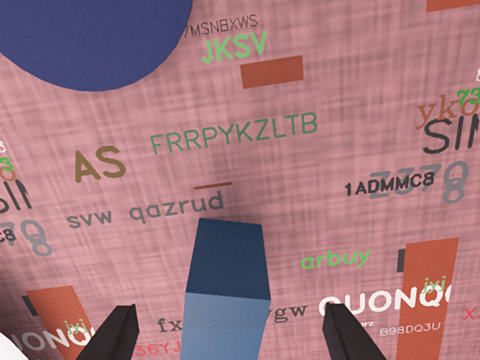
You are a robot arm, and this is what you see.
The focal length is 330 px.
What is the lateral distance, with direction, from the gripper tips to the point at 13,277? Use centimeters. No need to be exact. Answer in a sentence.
The lateral offset of the point at 13,277 from the gripper fingertips is 13 cm to the left.
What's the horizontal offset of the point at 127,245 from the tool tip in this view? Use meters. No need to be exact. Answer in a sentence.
Measured sideways from the fingers, the position of the point at 127,245 is 0.06 m to the left.
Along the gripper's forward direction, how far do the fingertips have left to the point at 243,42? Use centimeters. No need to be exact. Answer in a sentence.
The point at 243,42 lies ahead of the gripper tips, along the gripper axis, by 5 cm.
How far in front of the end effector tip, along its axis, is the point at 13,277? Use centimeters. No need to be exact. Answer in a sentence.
Moving straight along its axis, the tool tip reaches the level of the point at 13,277 after 6 cm.
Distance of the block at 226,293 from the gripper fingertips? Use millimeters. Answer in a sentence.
From the fingertips, the distance to the block at 226,293 comes to 11 mm.
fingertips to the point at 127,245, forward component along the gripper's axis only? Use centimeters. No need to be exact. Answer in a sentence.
Ignoring sideways offset, the point at 127,245 is ahead of the fingertips along the tool axis by 6 cm.
